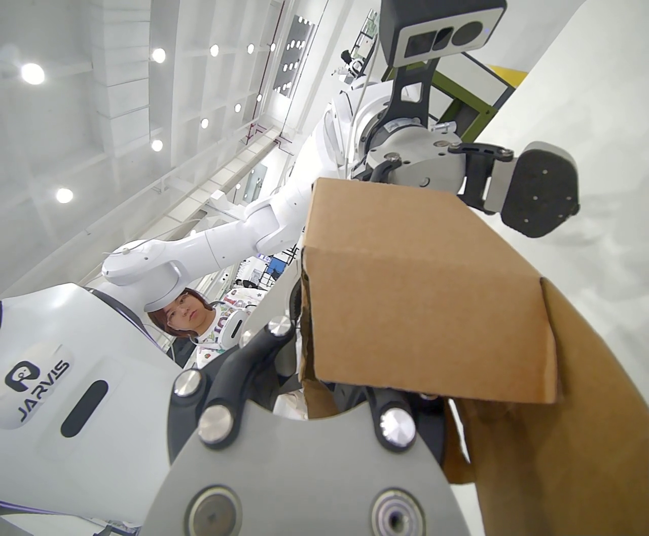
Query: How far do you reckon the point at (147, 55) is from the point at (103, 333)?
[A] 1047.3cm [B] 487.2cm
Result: B
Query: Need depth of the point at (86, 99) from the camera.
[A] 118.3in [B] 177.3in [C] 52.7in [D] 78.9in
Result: A
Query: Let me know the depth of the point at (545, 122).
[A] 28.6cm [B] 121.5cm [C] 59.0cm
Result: A
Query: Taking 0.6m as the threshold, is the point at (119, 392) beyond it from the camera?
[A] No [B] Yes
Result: A
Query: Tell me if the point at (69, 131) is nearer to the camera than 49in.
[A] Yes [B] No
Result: B
